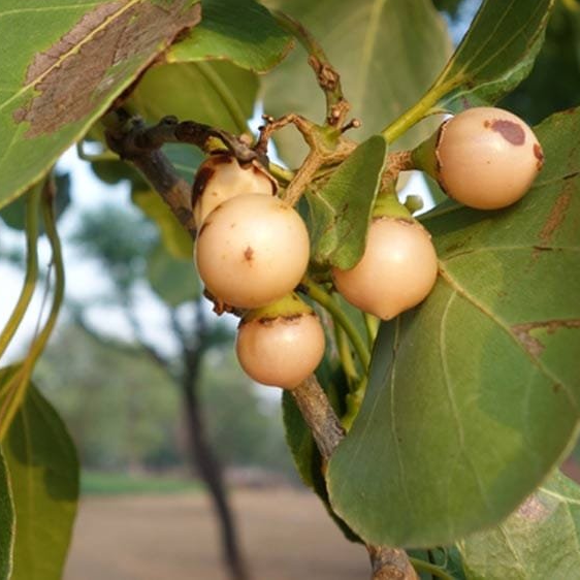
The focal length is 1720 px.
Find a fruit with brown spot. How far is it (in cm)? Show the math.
Position in the image: (252, 251)
Endpoints: (207, 290), (295, 212)
Size in pixels = √((295 - 207)² + (290 - 212)²) = 118 px
Physical size ≈ 1.9 cm
Depth = focal length · physical size / size in pixels = 1720 · 1.9 / 118 = 27.7 cm
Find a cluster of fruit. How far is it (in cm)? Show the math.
Position in the image: (389, 260)
Endpoints: (216, 300), (541, 147)
Size in pixels = √((541 - 216)² + (300 - 147)²) = 359 px
Physical size ≈ 5.9 cm
Depth = focal length · physical size / size in pixels = 1720 · 5.9 / 359 = 28.3 cm
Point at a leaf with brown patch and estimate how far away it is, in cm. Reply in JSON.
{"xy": [502, 339], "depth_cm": 26.5}
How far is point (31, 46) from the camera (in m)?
0.28
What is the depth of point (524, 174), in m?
0.28
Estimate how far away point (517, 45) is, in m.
0.30
